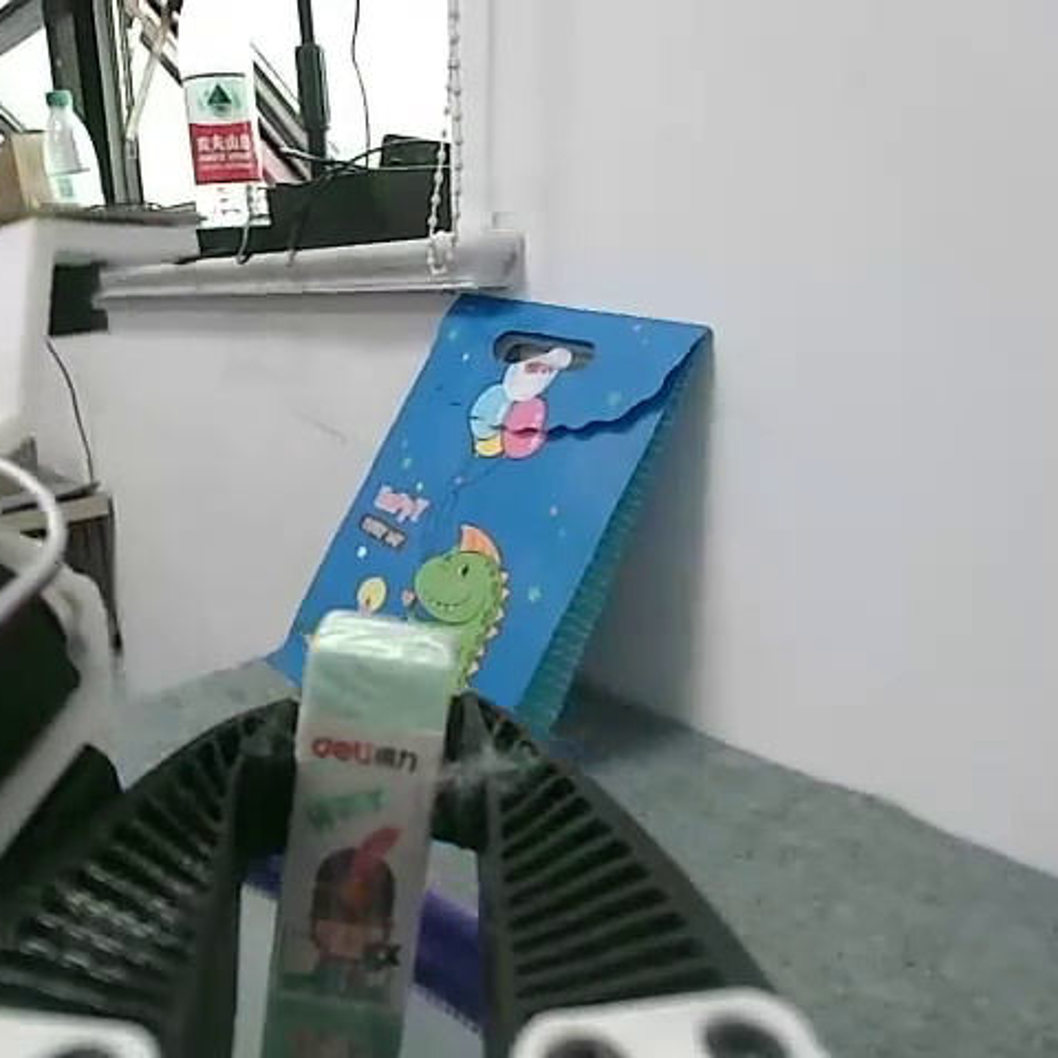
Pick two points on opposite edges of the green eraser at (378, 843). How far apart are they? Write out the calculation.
Real span ~ 1.7 cm
Endpoints: (287, 832), (429, 850)
Span in pixels = sqrt((429 - 287)**2 + (850 - 832)**2) = 143 px
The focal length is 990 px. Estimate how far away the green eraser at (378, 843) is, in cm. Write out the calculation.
Distance from the camera = focal length * real span / span in pixels = 990 * 1.7 / 143 = 11.8 cm
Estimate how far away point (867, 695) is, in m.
0.469
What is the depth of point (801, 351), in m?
0.462
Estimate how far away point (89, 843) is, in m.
0.094
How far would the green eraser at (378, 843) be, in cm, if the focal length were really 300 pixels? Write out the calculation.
Distance from the camera = focal length * real span / span in pixels = 300 * 1.7 / 143 = 3.6 cm
